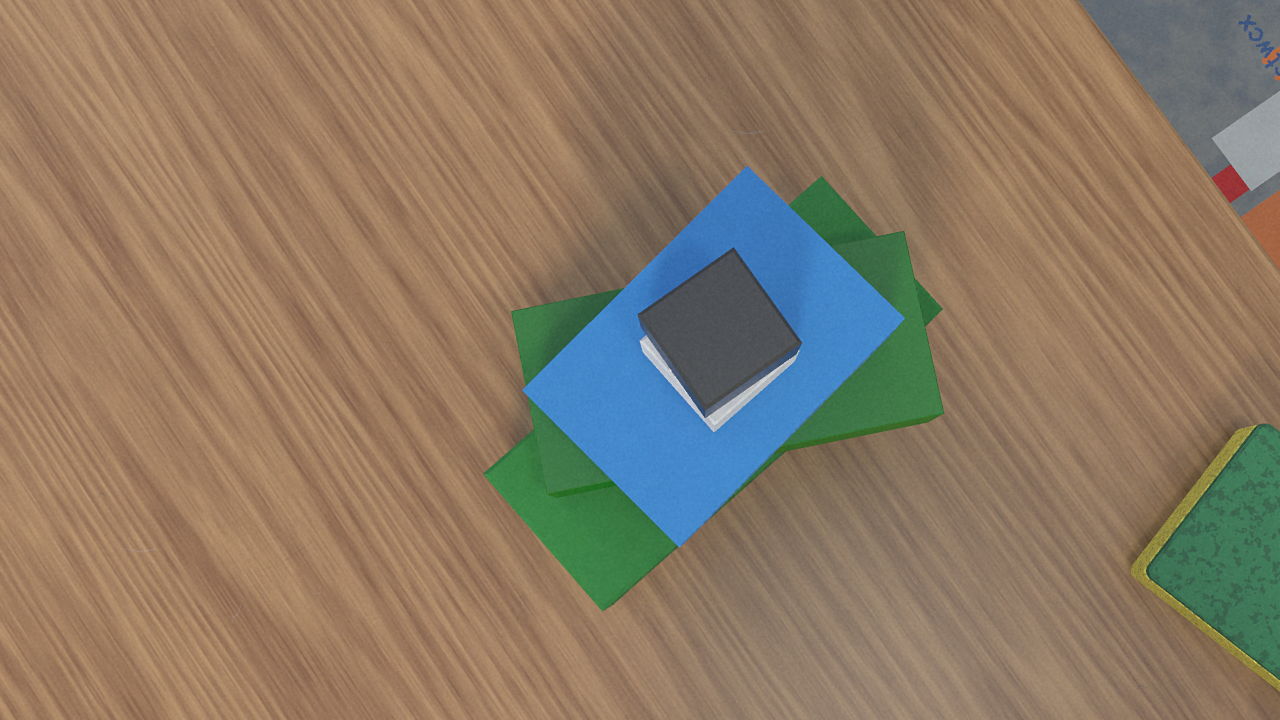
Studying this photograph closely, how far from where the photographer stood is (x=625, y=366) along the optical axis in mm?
513

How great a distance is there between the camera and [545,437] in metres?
0.560

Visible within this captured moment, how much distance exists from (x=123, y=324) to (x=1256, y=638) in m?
0.424

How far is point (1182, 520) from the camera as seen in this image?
644 millimetres

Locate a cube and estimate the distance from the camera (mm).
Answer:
(719, 332), 453 mm

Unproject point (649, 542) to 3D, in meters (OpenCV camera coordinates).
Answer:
(0.003, 0.059, 0.597)

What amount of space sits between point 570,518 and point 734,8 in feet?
0.703

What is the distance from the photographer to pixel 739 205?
0.516m

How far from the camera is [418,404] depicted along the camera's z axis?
68.0 cm

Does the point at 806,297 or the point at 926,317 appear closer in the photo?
the point at 806,297

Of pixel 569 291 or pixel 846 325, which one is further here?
pixel 569 291

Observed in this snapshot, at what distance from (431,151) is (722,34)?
0.387ft

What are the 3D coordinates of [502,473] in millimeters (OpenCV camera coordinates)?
(-45, 37, 600)

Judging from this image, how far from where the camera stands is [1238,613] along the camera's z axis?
633 millimetres

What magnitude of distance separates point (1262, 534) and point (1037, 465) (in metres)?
0.081

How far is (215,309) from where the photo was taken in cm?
68.6

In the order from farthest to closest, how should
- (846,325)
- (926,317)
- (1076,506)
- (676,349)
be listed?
(1076,506), (926,317), (846,325), (676,349)

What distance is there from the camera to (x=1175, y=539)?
636 mm
